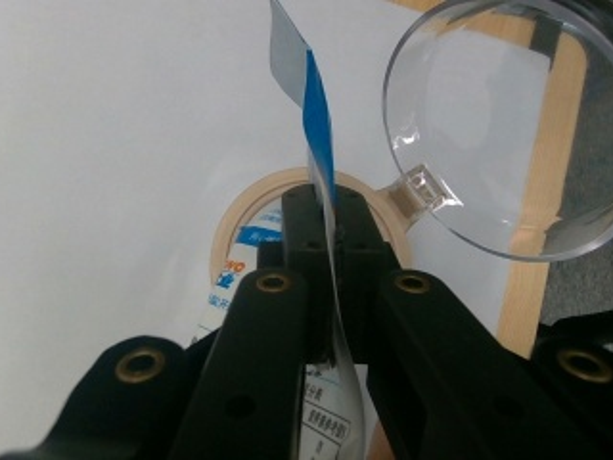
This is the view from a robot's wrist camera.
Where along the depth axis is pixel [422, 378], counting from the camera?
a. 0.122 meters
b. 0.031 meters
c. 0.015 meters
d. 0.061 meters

d

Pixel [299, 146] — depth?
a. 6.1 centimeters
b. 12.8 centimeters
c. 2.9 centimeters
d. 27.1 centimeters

d

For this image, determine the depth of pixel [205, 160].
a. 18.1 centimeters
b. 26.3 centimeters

b

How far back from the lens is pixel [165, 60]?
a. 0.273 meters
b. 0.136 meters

a

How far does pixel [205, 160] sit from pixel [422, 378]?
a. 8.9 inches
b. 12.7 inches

a

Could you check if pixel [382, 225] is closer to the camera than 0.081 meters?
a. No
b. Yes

a

